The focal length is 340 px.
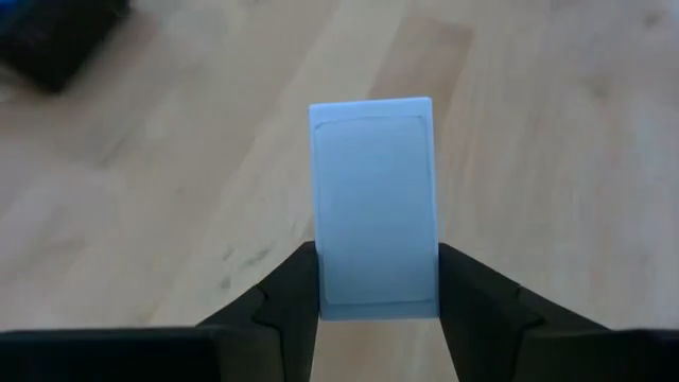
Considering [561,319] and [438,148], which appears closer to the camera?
[561,319]

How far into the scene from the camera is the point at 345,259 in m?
0.097

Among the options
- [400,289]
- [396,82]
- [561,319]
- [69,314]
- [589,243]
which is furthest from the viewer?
[396,82]

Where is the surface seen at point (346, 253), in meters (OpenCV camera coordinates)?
(0.001, 0.016, 0.097)

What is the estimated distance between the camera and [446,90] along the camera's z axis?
0.689 ft

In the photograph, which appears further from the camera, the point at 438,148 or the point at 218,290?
the point at 438,148

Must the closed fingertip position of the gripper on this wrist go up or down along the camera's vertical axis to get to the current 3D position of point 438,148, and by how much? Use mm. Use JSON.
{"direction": "up", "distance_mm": 45}

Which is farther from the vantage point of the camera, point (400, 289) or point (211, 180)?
point (211, 180)

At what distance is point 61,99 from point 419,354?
0.237m

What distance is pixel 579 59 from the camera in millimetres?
225

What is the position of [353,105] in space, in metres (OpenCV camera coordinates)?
(0.003, -0.025, 0.097)

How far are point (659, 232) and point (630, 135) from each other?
61mm

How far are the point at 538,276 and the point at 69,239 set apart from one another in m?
0.228

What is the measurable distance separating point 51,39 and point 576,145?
0.291 metres

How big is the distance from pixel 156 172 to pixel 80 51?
3.52 inches

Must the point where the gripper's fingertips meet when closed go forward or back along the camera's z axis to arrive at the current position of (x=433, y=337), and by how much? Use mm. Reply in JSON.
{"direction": "forward", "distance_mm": 44}

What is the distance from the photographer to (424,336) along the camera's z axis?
15.4cm

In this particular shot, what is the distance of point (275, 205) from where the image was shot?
0.176 metres

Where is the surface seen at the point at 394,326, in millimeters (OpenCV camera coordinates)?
(23, 59, 155)

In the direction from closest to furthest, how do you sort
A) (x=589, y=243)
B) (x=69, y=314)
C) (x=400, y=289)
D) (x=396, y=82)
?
(x=400, y=289) < (x=69, y=314) < (x=589, y=243) < (x=396, y=82)

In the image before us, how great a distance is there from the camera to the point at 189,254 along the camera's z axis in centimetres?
16.4

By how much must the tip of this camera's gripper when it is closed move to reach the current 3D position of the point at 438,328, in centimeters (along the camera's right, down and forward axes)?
(3.4, 4.2, 4.6)

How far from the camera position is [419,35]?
0.228 m

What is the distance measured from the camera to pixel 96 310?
15.2cm

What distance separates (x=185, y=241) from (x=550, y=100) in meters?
0.224

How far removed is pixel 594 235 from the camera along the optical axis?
176 millimetres

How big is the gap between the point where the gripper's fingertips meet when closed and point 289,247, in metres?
0.068
